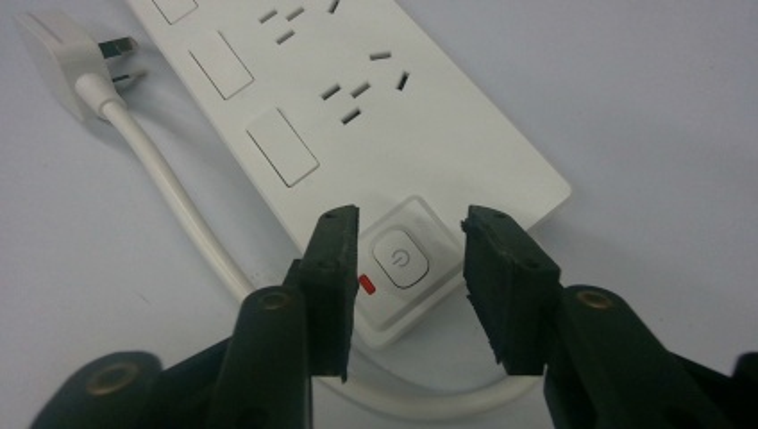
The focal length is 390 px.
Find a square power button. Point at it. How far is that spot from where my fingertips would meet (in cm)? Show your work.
Where the fingertips would meet: at (409, 236), depth ≈ 11.2 cm
Square power button: at (399, 254), depth ≈ 12.5 cm
Forward = object depth - fingertip depth = 12.5 - 11.2 = 1.3 cm
Right of the fingertips ≈ -0.2 cm
Down from the fingertips ≈ 0.6 cm
Total distance = sqrt(forward^2 + right^2 + down^2) = sqrt(1.3^2 + (-0.2)^2 + 0.6^2) = 1.4 cm
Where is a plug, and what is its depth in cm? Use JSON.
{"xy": [67, 54], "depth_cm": 14.5}
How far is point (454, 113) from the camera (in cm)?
13.7
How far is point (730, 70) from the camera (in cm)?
15.9
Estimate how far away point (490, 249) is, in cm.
8.3
